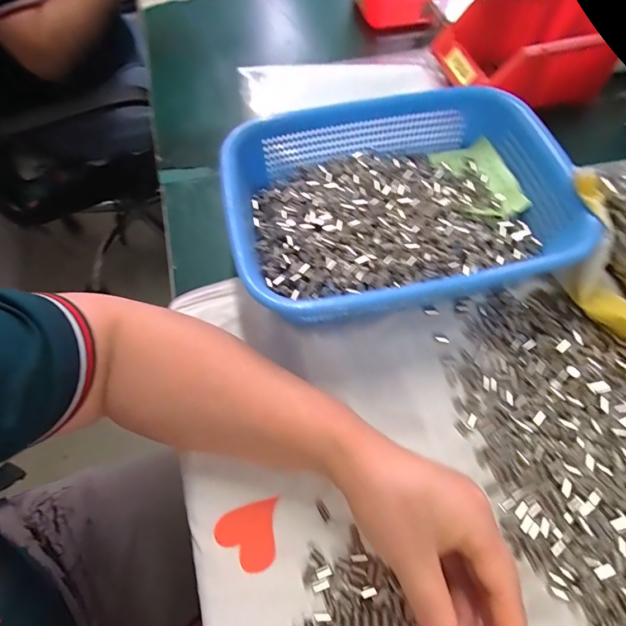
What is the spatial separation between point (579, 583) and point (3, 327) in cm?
38.1

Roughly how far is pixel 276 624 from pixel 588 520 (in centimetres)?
21.7

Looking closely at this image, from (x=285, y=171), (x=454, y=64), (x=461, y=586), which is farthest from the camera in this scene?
(x=454, y=64)

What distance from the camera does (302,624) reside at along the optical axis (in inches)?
9.29

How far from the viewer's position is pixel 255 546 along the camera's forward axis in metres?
0.256

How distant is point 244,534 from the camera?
0.259 meters

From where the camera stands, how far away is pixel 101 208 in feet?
4.005

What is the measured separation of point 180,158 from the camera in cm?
45.3

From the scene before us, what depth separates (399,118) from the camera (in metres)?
0.366

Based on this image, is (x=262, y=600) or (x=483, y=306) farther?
(x=483, y=306)

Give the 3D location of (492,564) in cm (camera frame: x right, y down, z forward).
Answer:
(9.0, 12.6, 18.7)

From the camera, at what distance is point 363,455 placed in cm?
21.9

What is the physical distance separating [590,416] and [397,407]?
139 mm

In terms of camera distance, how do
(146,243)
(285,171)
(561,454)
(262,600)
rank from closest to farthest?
(262,600)
(561,454)
(285,171)
(146,243)

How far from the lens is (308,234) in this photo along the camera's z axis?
0.323 metres

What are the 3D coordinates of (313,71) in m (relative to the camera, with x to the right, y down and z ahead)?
(0.001, -0.273, 0.423)

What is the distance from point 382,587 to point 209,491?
134 millimetres

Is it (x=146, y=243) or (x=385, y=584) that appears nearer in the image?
(x=385, y=584)

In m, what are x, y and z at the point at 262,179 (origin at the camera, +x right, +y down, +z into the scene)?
(-0.050, -0.133, 0.373)

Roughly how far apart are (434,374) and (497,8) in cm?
45.3

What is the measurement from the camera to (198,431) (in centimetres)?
25.5

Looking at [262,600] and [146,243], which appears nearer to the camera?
[262,600]

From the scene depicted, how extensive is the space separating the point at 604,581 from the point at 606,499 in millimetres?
49
